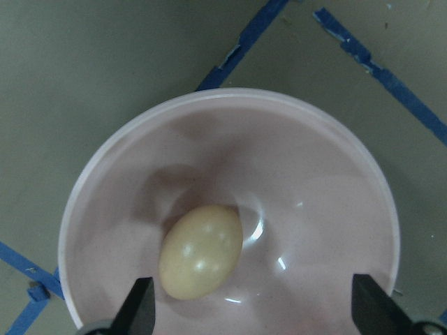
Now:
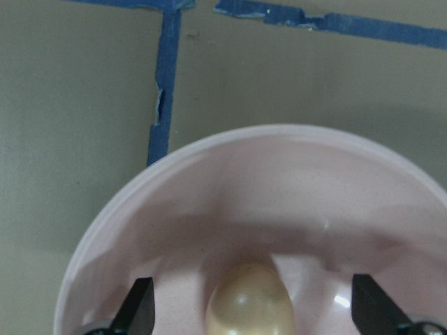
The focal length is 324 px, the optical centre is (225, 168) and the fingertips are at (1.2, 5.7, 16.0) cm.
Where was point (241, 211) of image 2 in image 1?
[242, 163]
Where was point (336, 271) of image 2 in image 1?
[289, 241]
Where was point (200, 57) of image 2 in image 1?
[282, 41]
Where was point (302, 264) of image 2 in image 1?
[265, 223]
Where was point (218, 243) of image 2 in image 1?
[208, 181]
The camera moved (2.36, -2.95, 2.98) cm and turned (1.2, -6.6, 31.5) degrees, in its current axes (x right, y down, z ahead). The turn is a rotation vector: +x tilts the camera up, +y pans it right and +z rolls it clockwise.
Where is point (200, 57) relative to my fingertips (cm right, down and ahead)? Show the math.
Match in image 1: (282, 41)
Lens distortion: small
Corrected for the turn = (282, 41) rotated by (-1.2, 6.6, -31.5) degrees = (244, 26)
Disparity in x = 244 - 200 = 44 px
Pixels from centre = 244 - 225 = 19 px
Depth = (focal length * move right - pixels from centre * move ahead) / disparity = (324 * 2.36 - 19 * 2.98) / 44 = (764.64 - 56.62) / 44 = 708.02 / 44 = 16.1 cm
Right of the camera = (x - centre x) * depth / focal length = (200 - 225) * 16.1 / 324 = -1.2 cm
Down from the camera = (y - centre y) * depth / focal length = (57 - 168) * 16.1 / 324 = -5.5 cm
From the fingertips = (right, down, depth) - fingertips = (-1.2, -5.5, 16.1) - (1.2, 5.7, 16.0) = (-2.4, -11.2, 0.1) cm
Between the fingers? no
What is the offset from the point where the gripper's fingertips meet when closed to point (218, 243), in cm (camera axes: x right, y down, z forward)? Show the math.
Match in image 1: (208, 181)
Lens distortion: small
Corrected for the turn = (208, 181) rotated by (-1.2, 6.6, -31.5) degrees = (255, 184)
Disparity in y = 184 - 243 = -59 px
Pixels from centre = 184 - 168 = 16 px
Depth = (focal length * move down - pixels from centre * move ahead) / disparity = (324 * (-2.95) - 16 * 2.98) / (-59) = (-955.8 - 47.68) / (-59) = -1003.48 / (-59) = 17.0 cm
Right of the camera = (x - centre x) * depth / focal length = (218 - 225) * 17.0 / 324 = -0.4 cm
Down from the camera = (y - centre y) * depth / focal length = (243 - 168) * 17.0 / 324 = 3.9 cm
From the fingertips = (right, down, depth) - fingertips = (-0.4, 3.9, 17.0) - (1.2, 5.7, 16.0) = (-1.6, -1.8, 1.0) cm
Between the fingers? maybe
